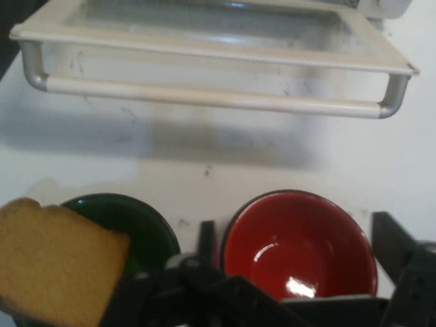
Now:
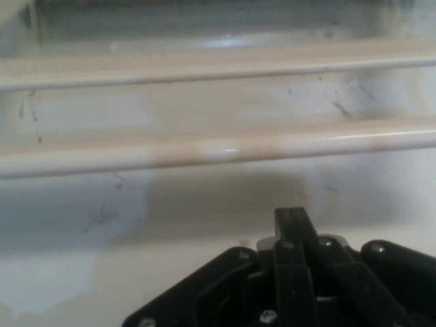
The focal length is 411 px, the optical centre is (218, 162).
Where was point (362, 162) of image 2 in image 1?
[294, 130]
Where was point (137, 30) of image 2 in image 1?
[158, 20]
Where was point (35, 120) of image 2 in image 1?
[81, 71]
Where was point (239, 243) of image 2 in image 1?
[206, 167]
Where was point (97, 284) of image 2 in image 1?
[114, 177]
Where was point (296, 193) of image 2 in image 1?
[248, 143]
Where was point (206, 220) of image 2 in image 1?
[188, 151]
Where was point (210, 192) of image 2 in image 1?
[193, 134]
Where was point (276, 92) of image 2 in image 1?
[247, 77]
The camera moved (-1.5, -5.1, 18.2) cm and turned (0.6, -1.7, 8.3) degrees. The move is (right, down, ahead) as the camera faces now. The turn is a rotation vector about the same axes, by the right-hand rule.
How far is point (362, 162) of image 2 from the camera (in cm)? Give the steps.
In image 1: (294, 130)
Lens distortion: small
With the camera's turn undone = (294, 130) rotated by (-0.6, 1.7, -8.3) degrees = (301, 123)
Shift in x = 301 - 362 = -61 px
Pixels from centre = 301 - 218 = 83 px
Depth = (focal length * move right - pixels from centre * move ahead) / shift = (411 * (-1.5) - 83 * 18.2) / (-61) = (-616.5 - 1510.6) / (-61) = -2127.1 / (-61) = 34.9 cm
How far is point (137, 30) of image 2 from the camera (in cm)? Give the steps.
In image 1: (158, 20)
Lens distortion: small
With the camera's turn undone = (158, 20) rotated by (-0.6, 1.7, -8.3) degrees = (151, 35)
Shift in x = 151 - 137 = 14 px
Pixels from centre = 151 - 218 = -67 px
Depth = (focal length * move right - pixels from centre * move ahead) / shift = (411 * (-1.5) - (-67) * 18.2) / 14 = (-616.5 - (-1219.4)) / 14 = 602.9 / 14 = 43.1 cm
